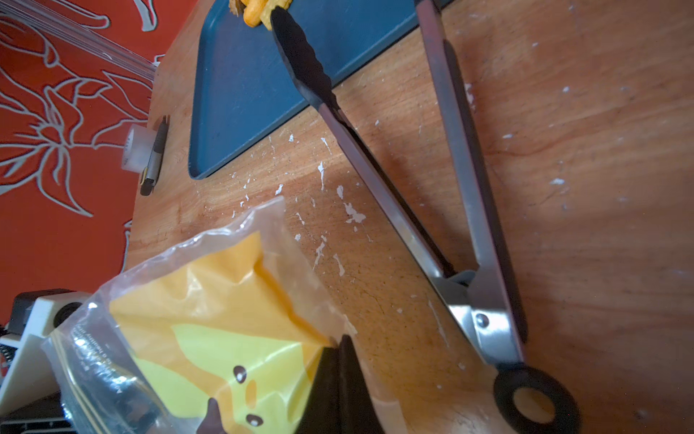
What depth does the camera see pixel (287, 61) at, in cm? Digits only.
14.4
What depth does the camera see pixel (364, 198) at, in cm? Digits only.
16.1
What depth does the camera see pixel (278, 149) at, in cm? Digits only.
23.3
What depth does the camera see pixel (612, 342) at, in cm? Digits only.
8.4
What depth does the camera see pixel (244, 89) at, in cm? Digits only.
28.6
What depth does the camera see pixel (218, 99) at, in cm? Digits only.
33.1
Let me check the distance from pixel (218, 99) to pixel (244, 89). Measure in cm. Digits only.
6.9
